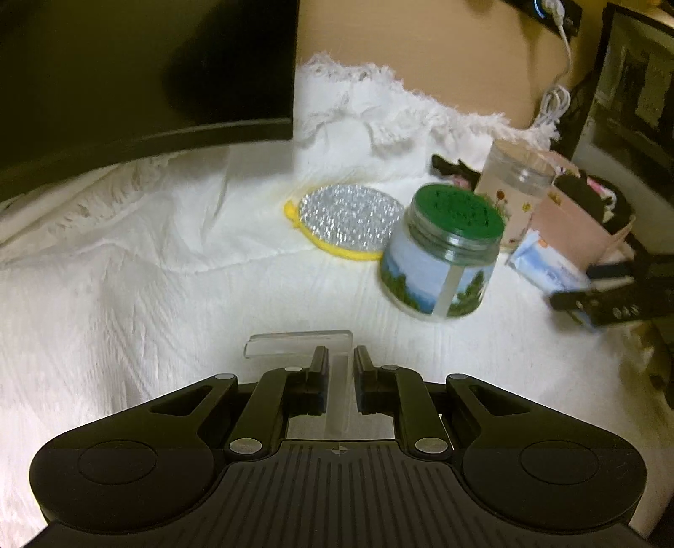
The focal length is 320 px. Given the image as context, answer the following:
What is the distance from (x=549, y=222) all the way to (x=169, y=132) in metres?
0.402

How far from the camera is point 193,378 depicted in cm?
17.1

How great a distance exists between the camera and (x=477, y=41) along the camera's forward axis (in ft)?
1.071

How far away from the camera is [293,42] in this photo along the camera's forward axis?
0.179 meters

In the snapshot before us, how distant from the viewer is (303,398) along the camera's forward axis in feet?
0.311

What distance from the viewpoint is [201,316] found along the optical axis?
0.203m

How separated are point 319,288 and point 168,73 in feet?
0.652

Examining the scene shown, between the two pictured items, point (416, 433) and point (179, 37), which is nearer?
point (416, 433)

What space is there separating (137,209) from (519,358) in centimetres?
33.7

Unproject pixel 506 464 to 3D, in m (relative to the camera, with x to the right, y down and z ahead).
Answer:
(0.034, 0.037, 0.050)

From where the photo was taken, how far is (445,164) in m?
0.386

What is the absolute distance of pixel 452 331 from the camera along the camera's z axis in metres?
0.224

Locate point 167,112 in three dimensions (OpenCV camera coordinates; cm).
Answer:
(-12.5, -12.3, 18.1)

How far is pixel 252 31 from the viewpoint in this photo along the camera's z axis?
0.164 m

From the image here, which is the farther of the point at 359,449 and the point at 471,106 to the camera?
the point at 471,106

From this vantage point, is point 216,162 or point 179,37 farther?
point 216,162

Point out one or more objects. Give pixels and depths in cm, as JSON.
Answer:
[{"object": "dark monitor", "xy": [143, 72], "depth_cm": 15.4}]

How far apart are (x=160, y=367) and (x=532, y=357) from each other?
0.878 feet
